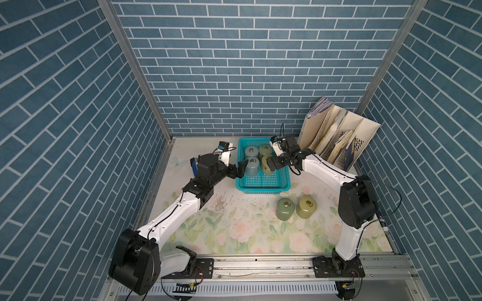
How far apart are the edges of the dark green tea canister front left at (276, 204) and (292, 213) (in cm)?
8.3
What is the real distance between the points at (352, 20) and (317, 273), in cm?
104.0
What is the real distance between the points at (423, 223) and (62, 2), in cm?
143.7
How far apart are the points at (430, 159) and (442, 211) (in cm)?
18.6
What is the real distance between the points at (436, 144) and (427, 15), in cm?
48.9
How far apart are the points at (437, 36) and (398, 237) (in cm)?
82.2
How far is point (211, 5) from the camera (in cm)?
72.6
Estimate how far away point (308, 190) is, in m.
0.99
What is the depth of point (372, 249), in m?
0.81
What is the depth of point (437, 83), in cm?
66.5
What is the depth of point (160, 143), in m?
1.18
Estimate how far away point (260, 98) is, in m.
1.05
